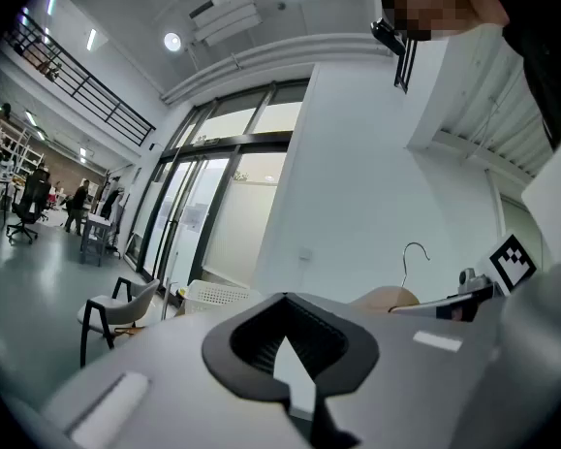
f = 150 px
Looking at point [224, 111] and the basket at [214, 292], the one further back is point [224, 111].
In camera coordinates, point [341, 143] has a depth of 1.26 m.
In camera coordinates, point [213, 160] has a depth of 2.26 m.
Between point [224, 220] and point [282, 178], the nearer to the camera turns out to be point [282, 178].
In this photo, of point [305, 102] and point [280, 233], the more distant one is point [305, 102].
